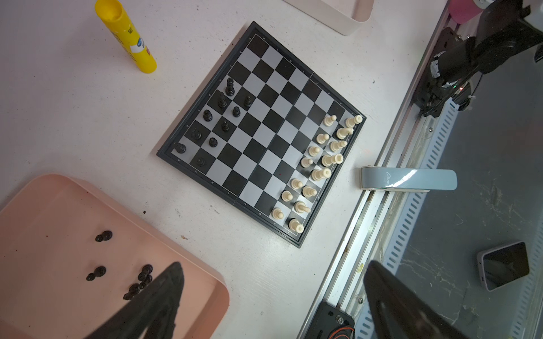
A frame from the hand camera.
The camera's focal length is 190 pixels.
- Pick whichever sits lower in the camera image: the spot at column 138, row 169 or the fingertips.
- In the camera image, the fingertips appear lower than the spot at column 138, row 169.
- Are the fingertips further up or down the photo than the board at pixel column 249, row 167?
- The fingertips are further down in the photo.
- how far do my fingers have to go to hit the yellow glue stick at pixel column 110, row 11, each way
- The hand-frame displacement from the fingertips to the yellow glue stick at pixel column 110, row 11 is 16.6 cm left, 13.5 cm up and 18.4 cm forward.
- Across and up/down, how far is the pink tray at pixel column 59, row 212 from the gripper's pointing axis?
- The alignment correction needed for the pink tray at pixel column 59, row 212 in the gripper's own frame is 27.5 cm left and 7.2 cm down.
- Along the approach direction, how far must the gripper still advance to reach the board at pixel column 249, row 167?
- To be level with the board at pixel column 249, row 167, the gripper must still advance 19.8 cm.
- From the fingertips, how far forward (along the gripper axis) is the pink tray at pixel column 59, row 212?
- Along the tool axis, the pink tray at pixel column 59, row 212 sits beyond the tool tip by 13.7 cm.
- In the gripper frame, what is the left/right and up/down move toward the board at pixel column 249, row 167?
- Aligning the claw with the board at pixel column 249, row 167 in the gripper frame takes 3.2 cm left and 4.4 cm down.
